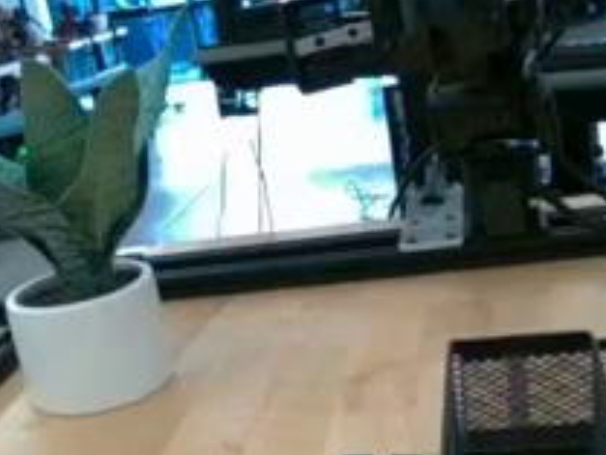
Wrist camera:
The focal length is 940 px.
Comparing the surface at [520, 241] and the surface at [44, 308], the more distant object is the surface at [520, 241].
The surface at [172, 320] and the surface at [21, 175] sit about 20.6 cm from each other.
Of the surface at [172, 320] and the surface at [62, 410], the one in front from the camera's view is the surface at [62, 410].
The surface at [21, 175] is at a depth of 55.8 cm.
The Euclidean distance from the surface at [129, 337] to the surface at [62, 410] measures 6.4 cm.
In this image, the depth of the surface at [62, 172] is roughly 54.7 cm.
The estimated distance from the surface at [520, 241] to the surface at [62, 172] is 35.4 cm.
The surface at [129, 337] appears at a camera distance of 58.3 cm.
